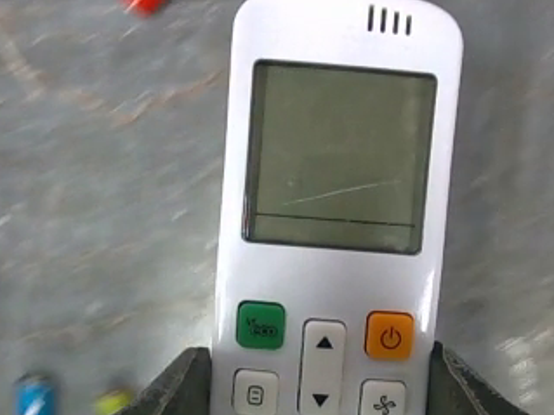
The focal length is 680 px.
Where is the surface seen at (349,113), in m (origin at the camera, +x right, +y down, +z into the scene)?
(0.015, -0.018, 0.136)

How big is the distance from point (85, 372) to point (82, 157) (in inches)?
2.71

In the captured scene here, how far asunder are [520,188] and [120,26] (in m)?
0.129

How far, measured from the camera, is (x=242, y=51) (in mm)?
139

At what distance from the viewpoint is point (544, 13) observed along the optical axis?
0.188 m

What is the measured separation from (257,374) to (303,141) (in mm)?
48

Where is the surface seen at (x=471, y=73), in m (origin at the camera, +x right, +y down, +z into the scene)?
(0.055, -0.038, 0.193)

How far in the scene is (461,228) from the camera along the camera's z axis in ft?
0.633

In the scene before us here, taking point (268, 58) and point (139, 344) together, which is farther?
point (139, 344)

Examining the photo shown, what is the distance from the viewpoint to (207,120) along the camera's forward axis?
0.692 feet

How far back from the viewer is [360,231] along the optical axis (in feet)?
0.444

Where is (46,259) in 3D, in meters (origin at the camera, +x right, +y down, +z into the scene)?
(-0.074, 0.017, 0.224)

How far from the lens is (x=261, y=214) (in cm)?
13.7

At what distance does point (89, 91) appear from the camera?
0.220 metres

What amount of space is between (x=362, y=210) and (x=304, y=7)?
41 millimetres

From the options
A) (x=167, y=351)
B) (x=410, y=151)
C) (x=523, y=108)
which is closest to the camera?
(x=410, y=151)

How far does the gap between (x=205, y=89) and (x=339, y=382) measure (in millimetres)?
109

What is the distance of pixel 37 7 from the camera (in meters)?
0.224

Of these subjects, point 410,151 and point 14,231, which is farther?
point 14,231

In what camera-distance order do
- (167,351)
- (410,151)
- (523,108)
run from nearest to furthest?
(410,151)
(523,108)
(167,351)

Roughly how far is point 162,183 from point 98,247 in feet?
0.097

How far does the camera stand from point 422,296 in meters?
0.133
